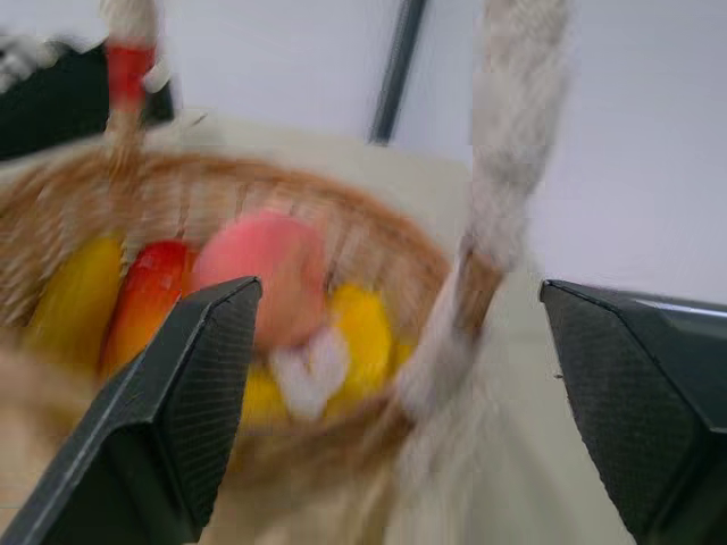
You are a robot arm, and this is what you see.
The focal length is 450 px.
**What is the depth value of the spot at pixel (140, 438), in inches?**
2.2in.

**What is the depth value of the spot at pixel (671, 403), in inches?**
2.4in.

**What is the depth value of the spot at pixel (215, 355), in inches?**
2.9in.

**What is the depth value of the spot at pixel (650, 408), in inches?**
2.5in.

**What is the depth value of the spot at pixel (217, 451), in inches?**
3.0in.

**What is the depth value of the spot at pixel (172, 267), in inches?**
9.7in.

